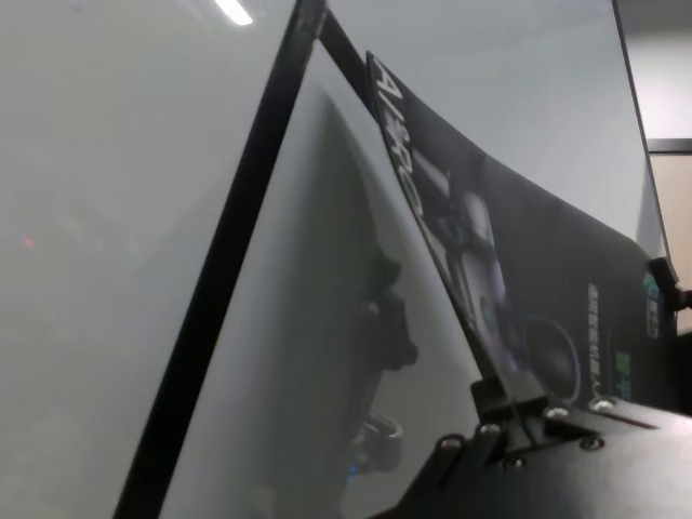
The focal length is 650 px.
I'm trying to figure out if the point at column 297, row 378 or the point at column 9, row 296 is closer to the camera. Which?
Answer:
The point at column 9, row 296
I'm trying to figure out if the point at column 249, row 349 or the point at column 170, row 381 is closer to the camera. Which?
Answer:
The point at column 170, row 381
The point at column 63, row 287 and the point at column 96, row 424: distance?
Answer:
38 mm
